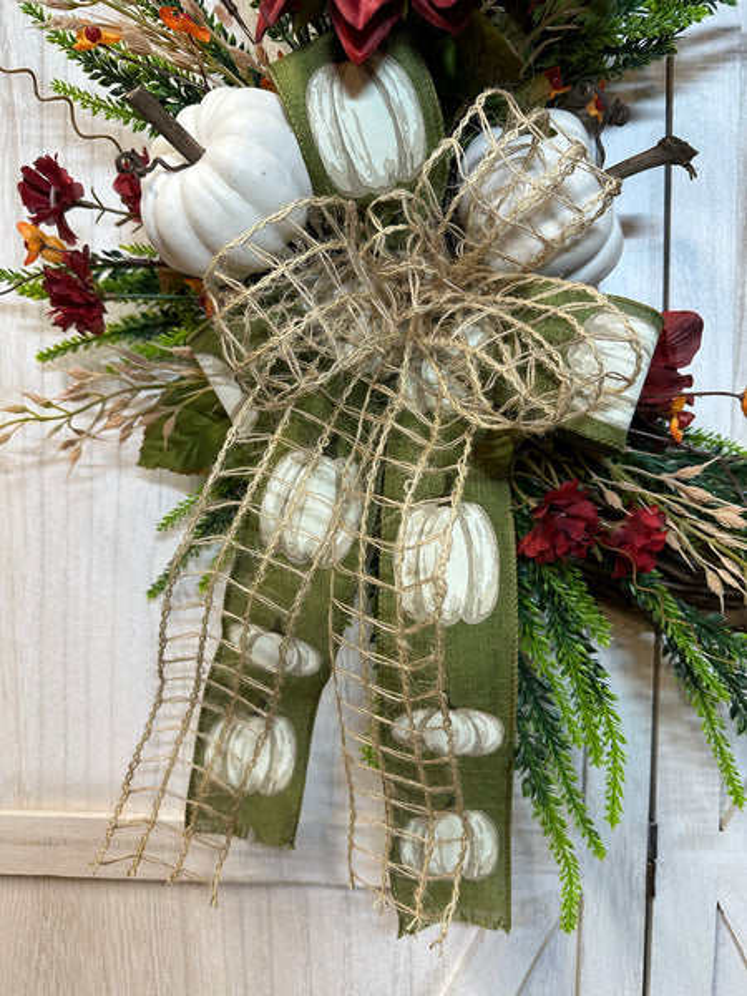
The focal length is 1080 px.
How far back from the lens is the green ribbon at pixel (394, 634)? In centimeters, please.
around 49.3 centimeters

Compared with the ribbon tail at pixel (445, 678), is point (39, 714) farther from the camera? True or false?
true

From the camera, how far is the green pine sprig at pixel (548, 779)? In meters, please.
around 0.550 meters

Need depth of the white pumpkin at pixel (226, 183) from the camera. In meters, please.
around 0.494 meters

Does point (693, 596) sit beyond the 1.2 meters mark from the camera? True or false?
false

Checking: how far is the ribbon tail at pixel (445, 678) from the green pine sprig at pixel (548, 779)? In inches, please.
around 3.4 inches

